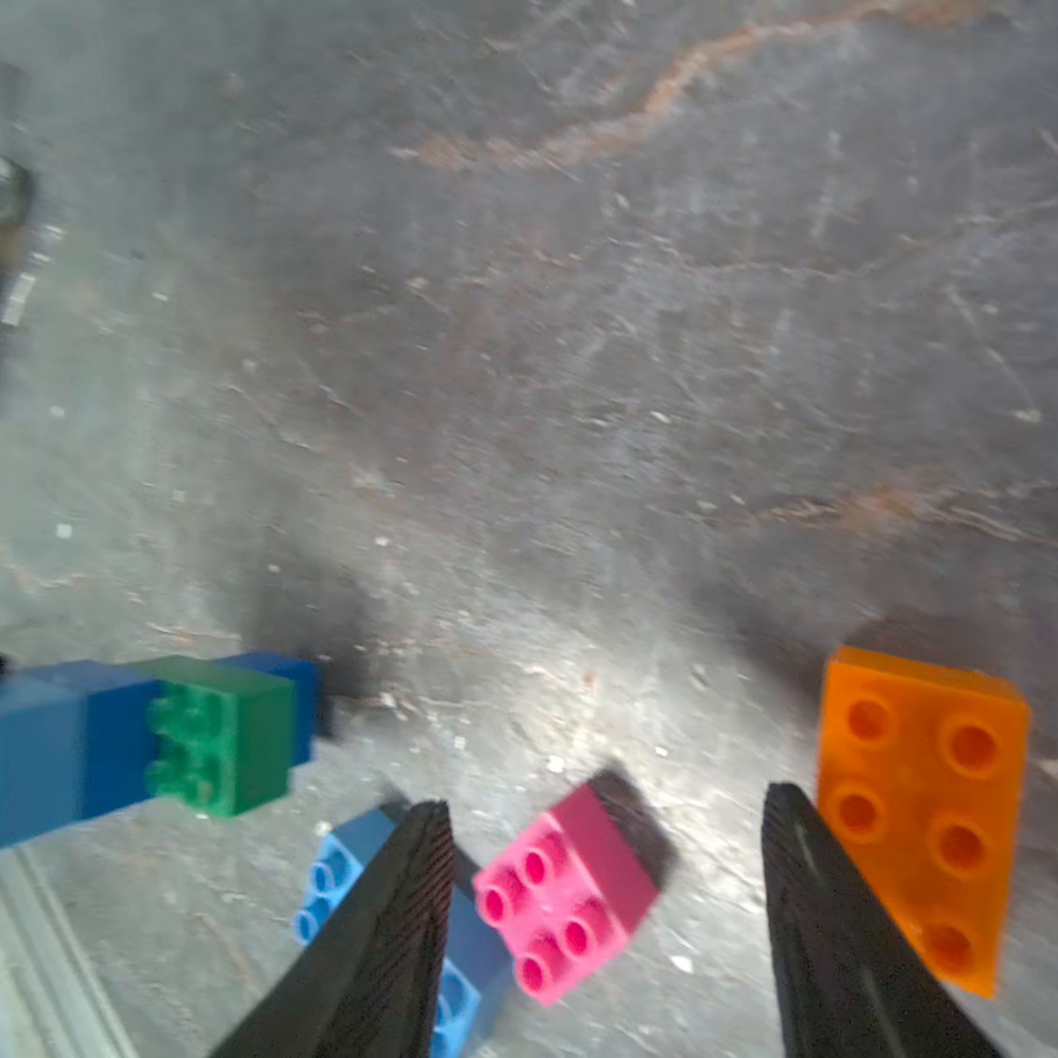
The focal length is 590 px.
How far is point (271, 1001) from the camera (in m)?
0.06
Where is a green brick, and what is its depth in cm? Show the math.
Position in the image: (221, 721)
Opposite edges: (158, 735), (292, 740)
Apparent span = √((292 − 158)² + (740 − 735)²) = 134 px
Physical span ≈ 3.7 cm
Depth = focal length × physical span ÷ apparent span = 590 × 3.7 ÷ 134 = 16.3 cm
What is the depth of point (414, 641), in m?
0.19
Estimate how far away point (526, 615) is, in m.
0.17
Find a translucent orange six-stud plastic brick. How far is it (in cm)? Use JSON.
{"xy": [927, 729], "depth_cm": 10.4}
